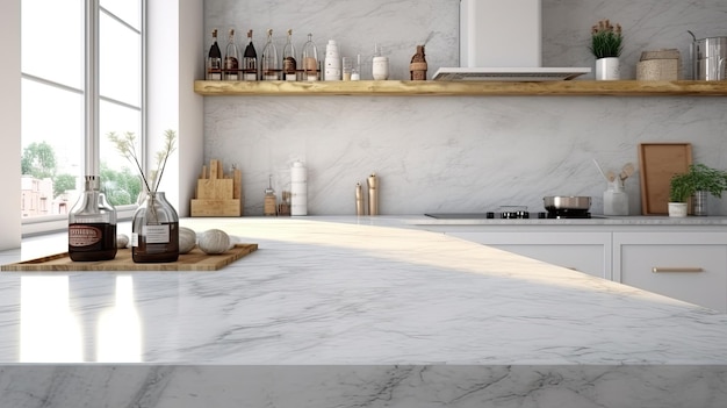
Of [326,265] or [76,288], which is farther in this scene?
[326,265]

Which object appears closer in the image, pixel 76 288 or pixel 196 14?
pixel 76 288

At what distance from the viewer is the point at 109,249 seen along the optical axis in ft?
5.29

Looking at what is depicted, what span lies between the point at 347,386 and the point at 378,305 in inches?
13.3

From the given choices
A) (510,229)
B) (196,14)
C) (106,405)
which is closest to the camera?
(106,405)

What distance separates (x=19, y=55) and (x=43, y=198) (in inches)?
26.6

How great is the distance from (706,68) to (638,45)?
0.41 m

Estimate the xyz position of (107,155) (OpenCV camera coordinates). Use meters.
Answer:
(-1.15, -0.22, 3.11)

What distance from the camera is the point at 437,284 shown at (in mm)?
1265

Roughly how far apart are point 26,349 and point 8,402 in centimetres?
7

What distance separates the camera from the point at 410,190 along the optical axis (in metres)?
4.11

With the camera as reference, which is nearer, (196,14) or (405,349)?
(405,349)

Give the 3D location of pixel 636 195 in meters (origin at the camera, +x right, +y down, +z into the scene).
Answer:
(1.62, -0.05, 4.12)

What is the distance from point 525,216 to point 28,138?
7.58 feet

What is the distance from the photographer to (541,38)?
3922mm

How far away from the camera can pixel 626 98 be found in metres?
4.10

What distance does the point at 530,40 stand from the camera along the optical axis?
144 inches

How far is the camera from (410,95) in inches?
160

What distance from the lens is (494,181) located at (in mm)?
4109

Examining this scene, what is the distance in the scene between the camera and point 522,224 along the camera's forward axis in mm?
3389

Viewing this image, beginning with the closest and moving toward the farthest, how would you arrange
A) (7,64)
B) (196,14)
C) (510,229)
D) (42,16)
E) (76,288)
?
(76,288), (7,64), (42,16), (510,229), (196,14)

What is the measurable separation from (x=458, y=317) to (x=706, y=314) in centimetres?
35

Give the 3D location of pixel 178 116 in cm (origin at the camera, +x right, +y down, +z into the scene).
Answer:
(-98, -46, 365)
